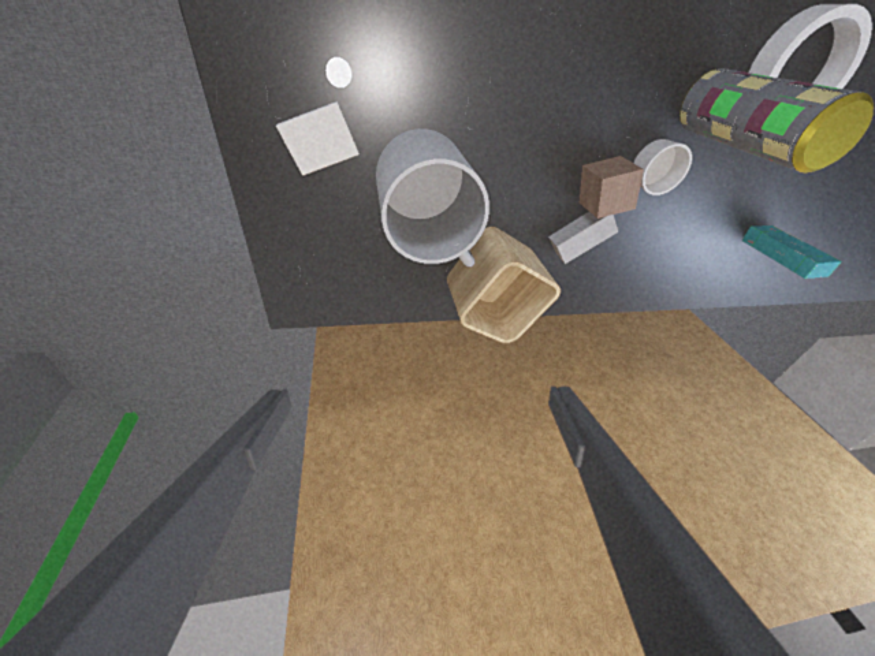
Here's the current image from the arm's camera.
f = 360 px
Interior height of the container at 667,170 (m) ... 0.021
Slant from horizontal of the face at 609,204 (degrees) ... 0
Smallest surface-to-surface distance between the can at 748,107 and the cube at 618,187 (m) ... 0.060
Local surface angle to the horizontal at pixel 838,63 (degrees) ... 90
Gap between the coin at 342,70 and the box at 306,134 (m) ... 0.011
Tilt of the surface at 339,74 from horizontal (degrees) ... 0
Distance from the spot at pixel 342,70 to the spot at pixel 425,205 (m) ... 0.133
